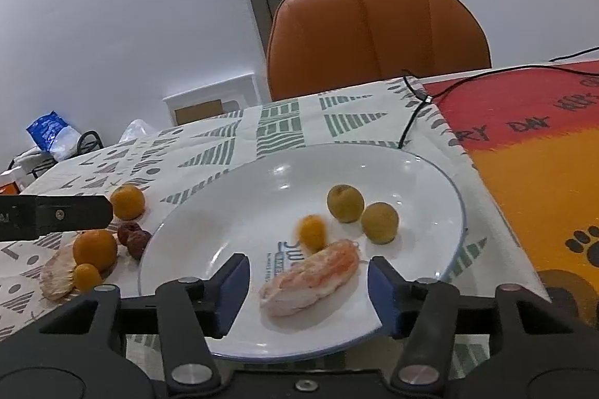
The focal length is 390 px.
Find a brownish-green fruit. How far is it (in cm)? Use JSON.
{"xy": [346, 203], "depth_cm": 25.9}
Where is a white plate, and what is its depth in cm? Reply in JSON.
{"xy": [248, 213], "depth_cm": 30.2}
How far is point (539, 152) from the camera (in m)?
0.311
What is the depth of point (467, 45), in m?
0.733
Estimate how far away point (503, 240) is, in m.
0.211
